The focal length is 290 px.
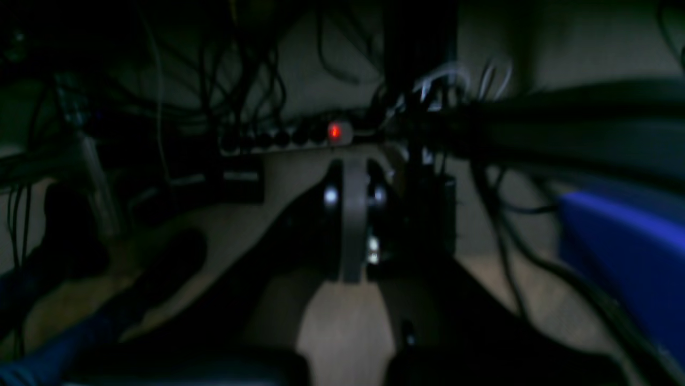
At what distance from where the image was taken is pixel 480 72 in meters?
0.441

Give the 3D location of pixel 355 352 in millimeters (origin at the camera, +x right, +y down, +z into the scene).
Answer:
(14, 311, 577)

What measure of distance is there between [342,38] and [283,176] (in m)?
0.237

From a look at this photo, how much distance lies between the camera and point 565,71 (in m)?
0.434

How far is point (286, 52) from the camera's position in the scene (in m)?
0.430

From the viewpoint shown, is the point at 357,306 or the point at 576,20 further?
the point at 357,306

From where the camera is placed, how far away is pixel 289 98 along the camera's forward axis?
44.7 centimetres

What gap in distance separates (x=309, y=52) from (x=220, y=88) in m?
0.148

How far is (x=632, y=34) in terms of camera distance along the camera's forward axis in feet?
1.358

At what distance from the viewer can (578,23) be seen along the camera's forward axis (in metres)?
0.416

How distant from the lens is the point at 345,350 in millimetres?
577

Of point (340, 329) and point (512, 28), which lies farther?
point (340, 329)

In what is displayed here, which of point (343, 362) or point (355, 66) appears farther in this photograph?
point (343, 362)

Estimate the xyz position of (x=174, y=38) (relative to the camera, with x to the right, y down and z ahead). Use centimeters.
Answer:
(-26.2, -23.7, 43.5)

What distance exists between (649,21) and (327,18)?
46.5cm

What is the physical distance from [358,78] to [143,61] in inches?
13.16

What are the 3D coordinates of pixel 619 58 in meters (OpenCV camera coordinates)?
(0.403, -0.204, 0.424)

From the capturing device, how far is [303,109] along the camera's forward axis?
44.9 cm

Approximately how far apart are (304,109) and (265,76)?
0.247ft

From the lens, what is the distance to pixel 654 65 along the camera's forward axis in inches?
16.62

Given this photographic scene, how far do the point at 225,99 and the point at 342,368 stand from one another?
1.788 ft
